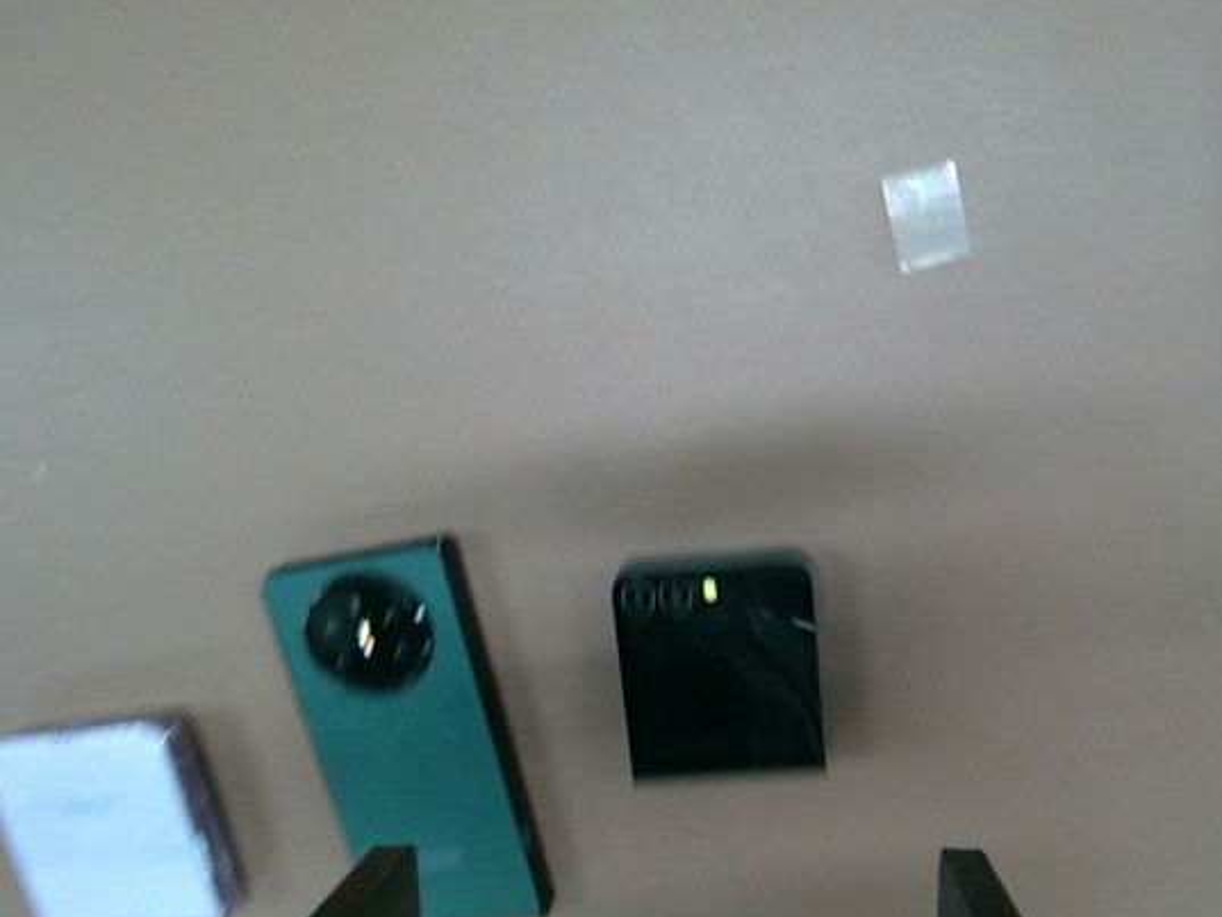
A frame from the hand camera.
How far is the green phone located at (428, 754) located from the black phone located at (717, 665)? In mm, please. Answer in a sentence.
Answer:
A string stretched from the green phone located at (428, 754) to the black phone located at (717, 665) would measure 116 mm.
Check whether the width of the black phone located at (717, 665) is under 100 mm.
Answer:
Yes.
What's the z-distance of the lilac phone located at (117, 827) from the camera? In mm, please. Answer in a sentence.
Answer:
Seen from the camera, the lilac phone located at (117, 827) lies at a depth of 336 mm.
